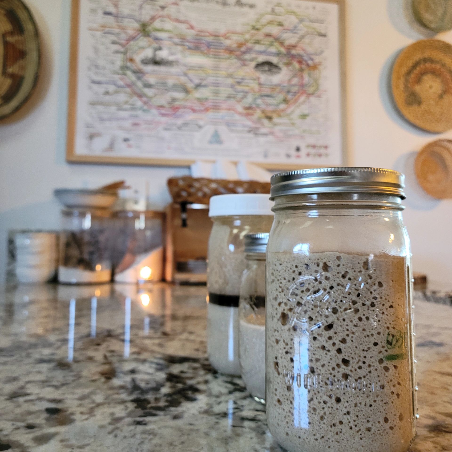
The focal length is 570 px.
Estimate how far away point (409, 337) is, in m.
0.412
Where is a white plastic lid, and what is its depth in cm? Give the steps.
Position in the image: (240, 204)
Edge pixels: (209, 206), (272, 203)
Size in the image = sqrt((272 - 209)^2 + (206 - 203)^2) = 63 px
True size: about 6.0 cm
Distance = focal length * true size / size in the image = 570 * 6.0 / 63 = 54.3 cm
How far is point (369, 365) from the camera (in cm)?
39.7
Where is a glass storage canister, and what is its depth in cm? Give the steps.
Position in the image: (230, 271)
Edge pixels: (216, 369), (239, 195)
Size in the image = sqrt((239 - 216)^2 + (369 - 195)^2) = 176 px
True size: about 17.2 cm
Distance = focal length * true size / size in the image = 570 * 17.2 / 176 = 55.7 cm
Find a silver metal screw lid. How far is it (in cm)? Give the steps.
Position in the image: (338, 181)
Edge pixels: (271, 182), (404, 180)
Size in the image = sqrt((404 - 271)^2 + (182 - 180)^2) = 133 px
True size: about 9.5 cm
Distance = focal length * true size / size in the image = 570 * 9.5 / 133 = 40.7 cm
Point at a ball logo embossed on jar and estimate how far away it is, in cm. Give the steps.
Position in the image: (328, 297)
Edge pixels: (282, 315), (380, 282)
Size in the image = sqrt((380 - 282)^2 + (315 - 282)^2) = 103 px
True size: about 7.2 cm
Distance = focal length * true size / size in the image = 570 * 7.2 / 103 = 39.8 cm
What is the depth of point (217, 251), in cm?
57.2
